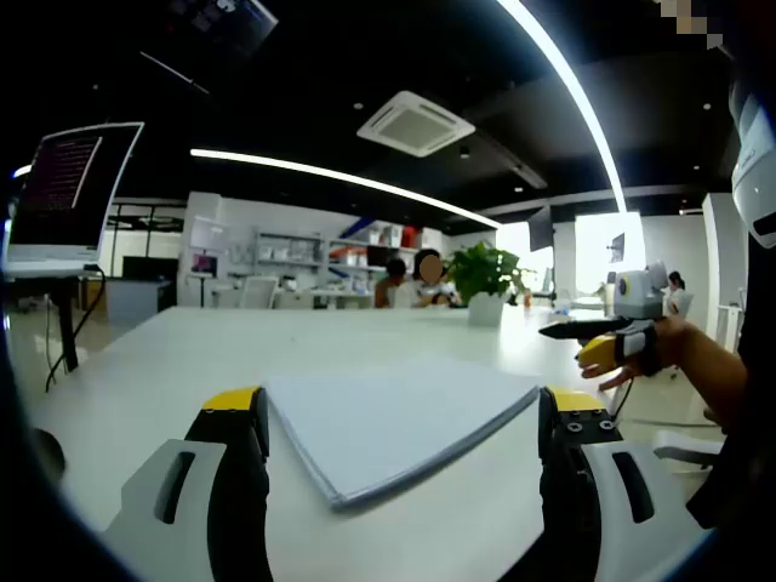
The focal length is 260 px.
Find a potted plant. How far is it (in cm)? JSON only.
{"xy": [483, 281], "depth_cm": 91.7}
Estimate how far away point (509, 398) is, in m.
0.262
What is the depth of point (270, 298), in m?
2.036
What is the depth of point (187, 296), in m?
3.073
